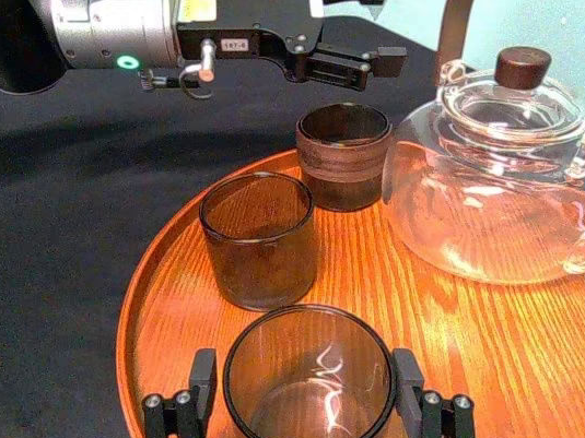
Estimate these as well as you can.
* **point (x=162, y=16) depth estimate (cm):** 28
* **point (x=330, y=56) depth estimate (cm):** 28
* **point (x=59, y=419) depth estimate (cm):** 22
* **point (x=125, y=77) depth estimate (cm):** 62
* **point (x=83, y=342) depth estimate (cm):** 26
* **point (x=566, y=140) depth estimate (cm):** 22
